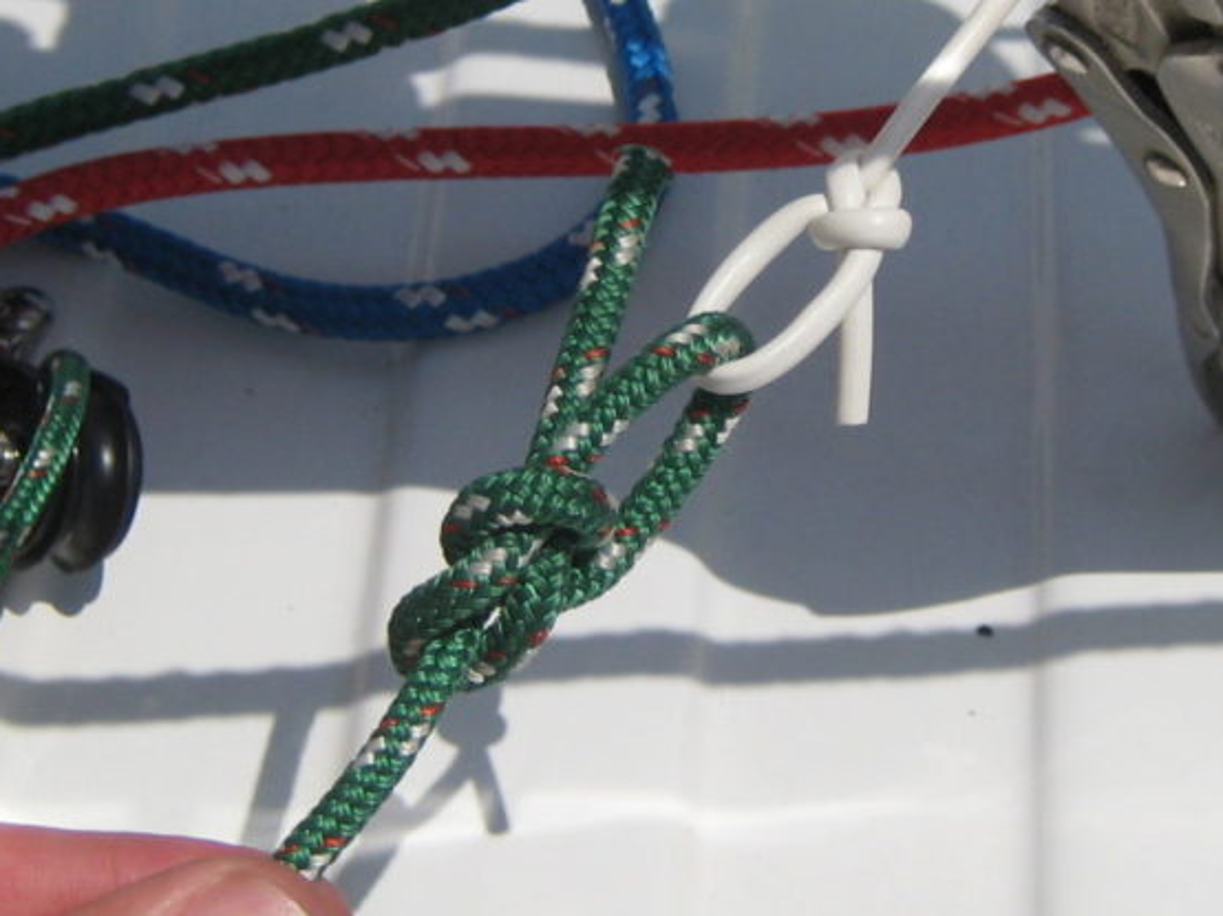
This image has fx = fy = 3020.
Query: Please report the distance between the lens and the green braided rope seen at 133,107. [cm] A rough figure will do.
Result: 44cm
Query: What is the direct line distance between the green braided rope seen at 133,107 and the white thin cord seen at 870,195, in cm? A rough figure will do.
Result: 13cm
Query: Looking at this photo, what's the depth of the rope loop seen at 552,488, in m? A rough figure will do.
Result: 0.36m
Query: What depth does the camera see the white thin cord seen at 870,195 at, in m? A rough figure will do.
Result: 0.36m
